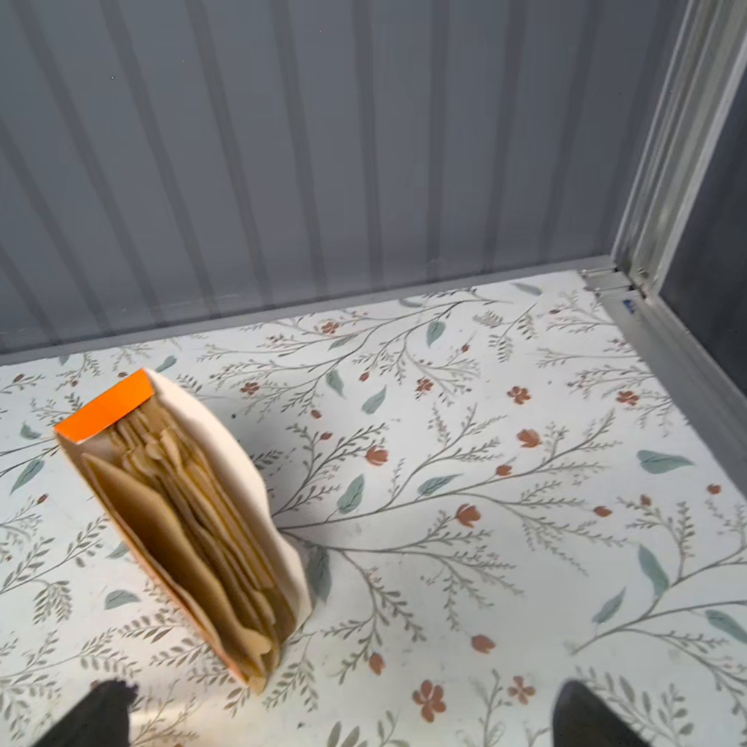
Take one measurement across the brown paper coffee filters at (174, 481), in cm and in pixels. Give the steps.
Real size ~ 15.7 cm
Edges: (110, 388), (285, 643)
Size in pixels = sqrt((285 - 110)**2 + (643 - 388)**2) = 309 px
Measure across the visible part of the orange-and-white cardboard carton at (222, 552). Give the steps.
Real size ~ 15.8 cm
Edges: (109, 389), (286, 643)
Size in pixels = sqrt((286 - 109)**2 + (643 - 389)**2) = 310 px
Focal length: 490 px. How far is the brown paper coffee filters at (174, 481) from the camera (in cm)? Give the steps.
Distance from the camera = focal length * real size / size in pixels = 490 * 15.7 / 309 = 24.9 cm
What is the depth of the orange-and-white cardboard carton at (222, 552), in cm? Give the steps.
Distance from the camera = focal length * real size / size in pixels = 490 * 15.8 / 310 = 25.0 cm
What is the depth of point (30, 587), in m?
0.317
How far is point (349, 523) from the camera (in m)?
0.317
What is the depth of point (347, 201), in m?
0.441
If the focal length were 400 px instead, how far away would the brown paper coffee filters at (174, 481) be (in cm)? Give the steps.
Distance from the camera = focal length * real size / size in pixels = 400 * 15.7 / 309 = 20.3 cm
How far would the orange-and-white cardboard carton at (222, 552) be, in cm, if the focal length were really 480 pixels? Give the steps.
Distance from the camera = focal length * real size / size in pixels = 480 * 15.8 / 310 = 24.5 cm
